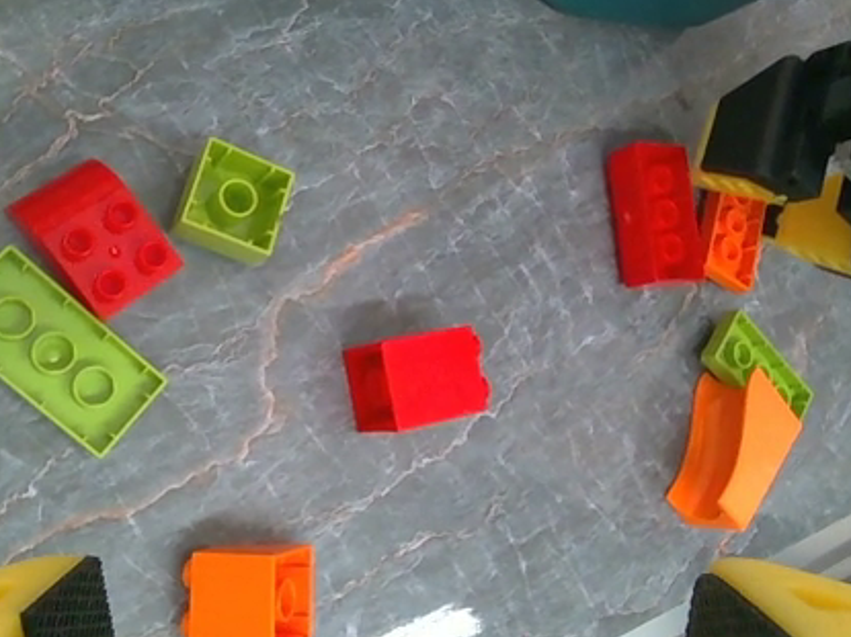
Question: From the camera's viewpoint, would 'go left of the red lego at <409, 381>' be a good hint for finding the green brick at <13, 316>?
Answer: Yes.

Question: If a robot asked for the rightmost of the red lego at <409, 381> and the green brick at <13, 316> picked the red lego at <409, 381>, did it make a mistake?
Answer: No.

